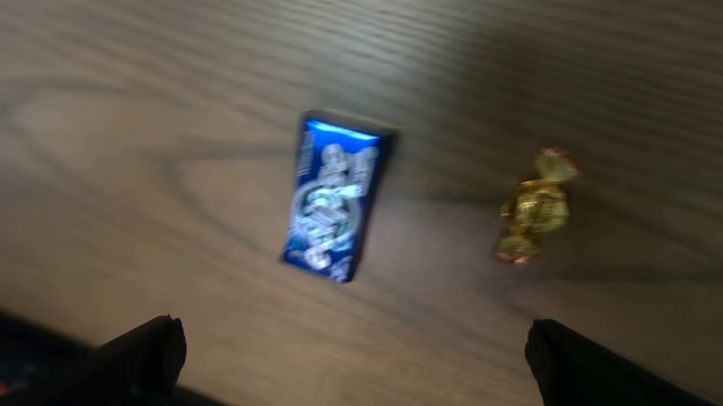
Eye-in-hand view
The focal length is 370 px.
Q: What is the Euclidean distance between the blue-wrapped candy at (333, 209) and the gold-wrapped candy at (532, 214)? A rough figure will do. Don't use digits.
A: Three inches
Q: which one is more distant the point at (160, 196) or the point at (446, 151)
A: The point at (160, 196)
Q: What is the Euclidean distance between the point at (160, 196) and the point at (177, 111)? A rough figure will do. Don't use digits.
A: Two inches
